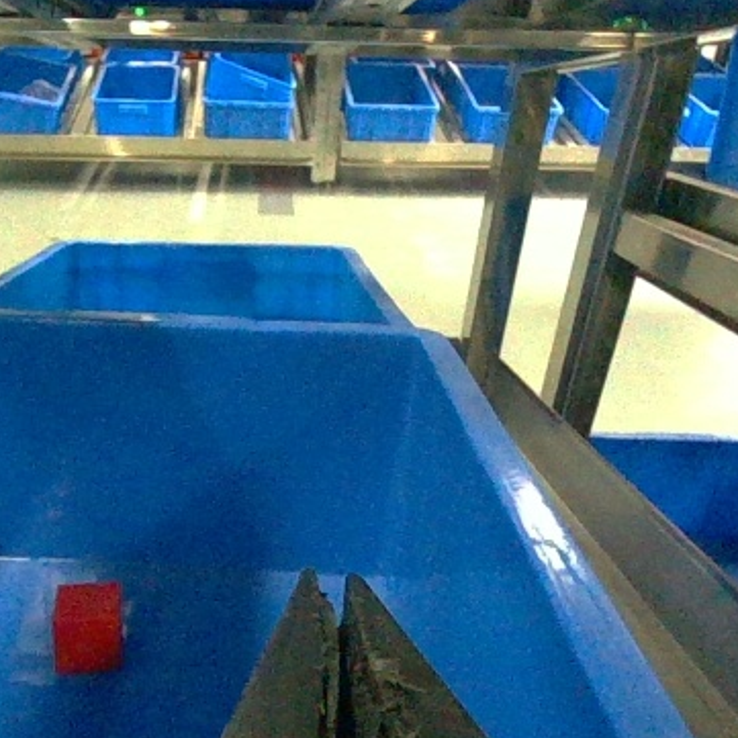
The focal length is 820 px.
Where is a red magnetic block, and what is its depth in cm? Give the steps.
Position in the image: (86, 612)
Endpoints: (88, 583), (88, 671)
Size in the image = 671 - 583 = 88 px
Physical size ≈ 4.7 cm
Distance = focal length × physical size / size in the image = 820 × 4.7 / 88 = 43.8 cm
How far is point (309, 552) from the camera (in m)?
0.538
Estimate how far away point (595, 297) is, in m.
0.855
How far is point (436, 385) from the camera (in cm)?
42.7
